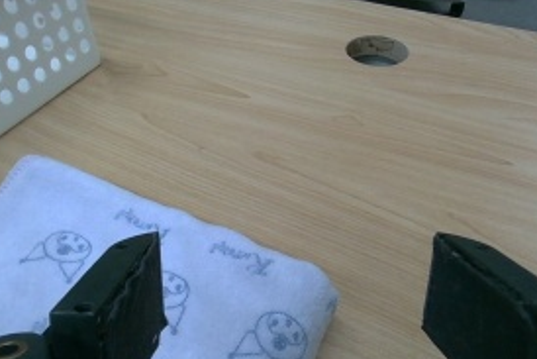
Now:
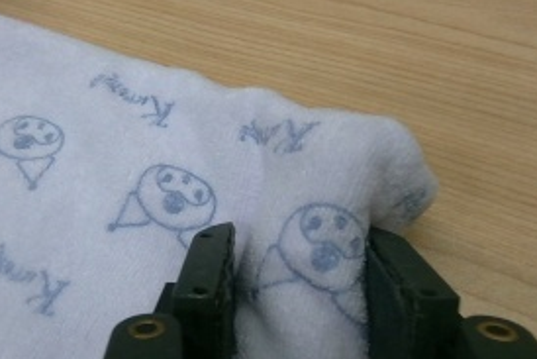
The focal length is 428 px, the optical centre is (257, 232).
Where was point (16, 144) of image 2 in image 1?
[59, 250]
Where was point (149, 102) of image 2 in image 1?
[153, 228]
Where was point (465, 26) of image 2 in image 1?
[361, 196]
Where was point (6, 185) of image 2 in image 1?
[52, 279]
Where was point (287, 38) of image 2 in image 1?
[246, 189]
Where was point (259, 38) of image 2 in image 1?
[227, 187]
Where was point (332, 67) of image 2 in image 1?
[274, 214]
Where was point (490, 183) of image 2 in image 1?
[366, 301]
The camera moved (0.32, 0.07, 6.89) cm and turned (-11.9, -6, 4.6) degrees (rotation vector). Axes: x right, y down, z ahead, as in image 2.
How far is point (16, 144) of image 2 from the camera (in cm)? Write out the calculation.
In image 1: (59, 250)
Lens distortion: small
Without the rotation = (59, 250) rotated by (11.9, 6, -4.6) degrees = (108, 175)
Shift in x = 108 - 16 = 92 px
Pixels from centre = 108 - 257 = -149 px
Depth = (focal length * move right - pixels from centre * move ahead) / shift = (428 * 0.32 - (-149) * 6.89) / 92 = (136.96 - (-1026.61)) / 92 = 1163.57 / 92 = 12.6 cm
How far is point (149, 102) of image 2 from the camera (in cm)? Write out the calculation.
In image 1: (153, 228)
Lens distortion: small
Without the rotation = (153, 228) rotated by (11.9, 6, -4.6) degrees = (194, 145)
Shift in x = 194 - 149 = 45 px
Pixels from centre = 194 - 257 = -63 px
Depth = (focal length * move right - pixels from centre * move ahead) / shift = (428 * 0.32 - (-63) * 6.89) / 45 = (136.96 - (-434.07)) / 45 = 571.03 / 45 = 12.7 cm
